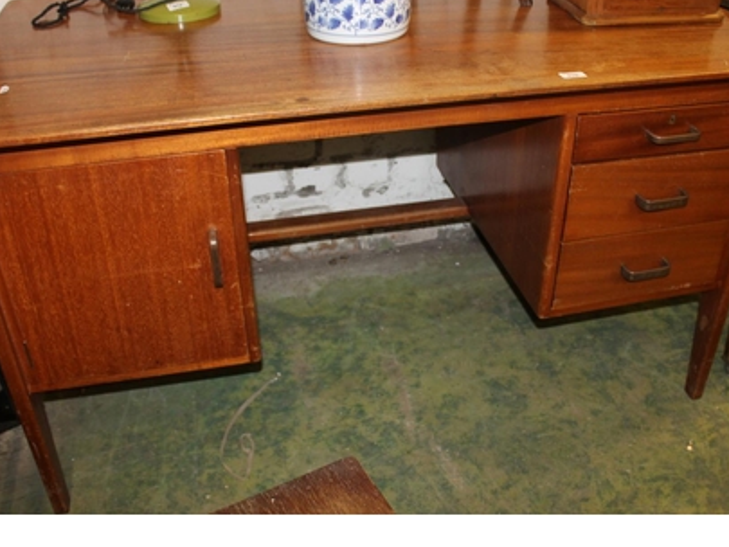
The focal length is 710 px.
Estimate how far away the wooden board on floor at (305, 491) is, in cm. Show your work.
Endpoints: (215, 512), (393, 512)
Real size ≈ 24.0 cm
Apparent size = 393 - 215 = 178 px
Depth = focal length · real size / apparent size = 710 · 24.0 / 178 = 95.7 cm
